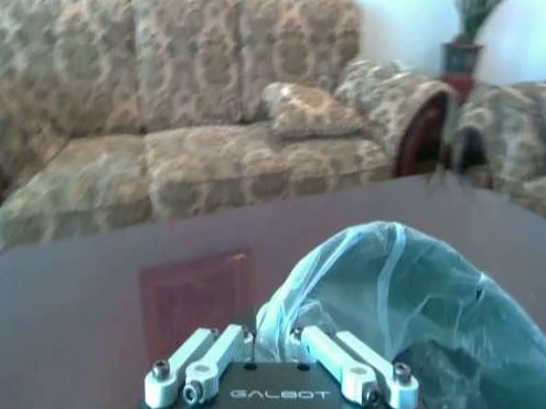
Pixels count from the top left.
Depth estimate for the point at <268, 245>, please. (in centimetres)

The depth of the point at <268, 245> is 91 cm.

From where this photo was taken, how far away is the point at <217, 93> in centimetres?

The point at <217, 93> is at a depth of 186 cm.

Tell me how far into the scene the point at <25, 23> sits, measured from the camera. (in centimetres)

As far as I can tell, the point at <25, 23> is 151 cm from the camera.

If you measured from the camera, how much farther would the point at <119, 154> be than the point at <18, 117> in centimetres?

Subtracting the depth of the point at <18, 117> from that of the point at <119, 154> gives 21 cm.

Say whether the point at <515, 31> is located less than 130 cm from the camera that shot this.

no

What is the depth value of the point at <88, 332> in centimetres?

The photo places the point at <88, 332> at a depth of 63 cm.

